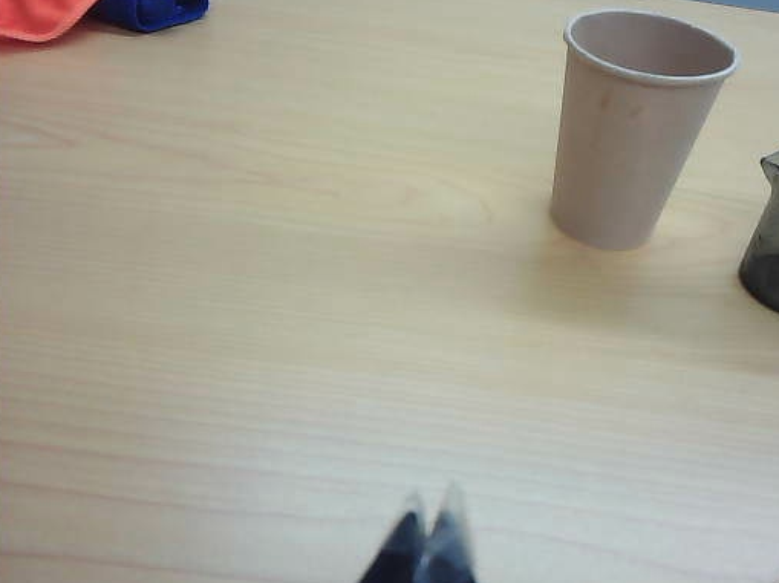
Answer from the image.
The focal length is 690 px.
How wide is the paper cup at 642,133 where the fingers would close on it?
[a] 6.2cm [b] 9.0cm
[a]

